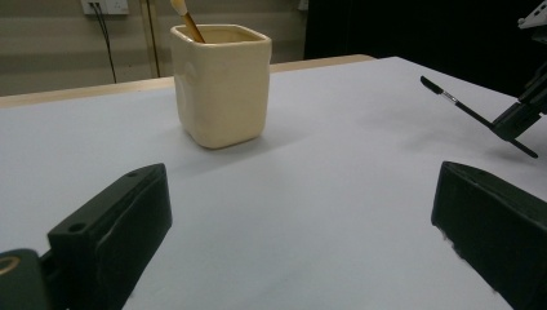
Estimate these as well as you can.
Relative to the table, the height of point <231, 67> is 0.091 metres.
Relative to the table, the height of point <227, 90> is 0.069 metres.
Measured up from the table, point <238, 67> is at 0.091 metres.
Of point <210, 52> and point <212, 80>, point <212, 80> is lower.
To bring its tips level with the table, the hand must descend 0.105 metres.
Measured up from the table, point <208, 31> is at 0.105 metres.
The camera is 0.175 metres above the table.
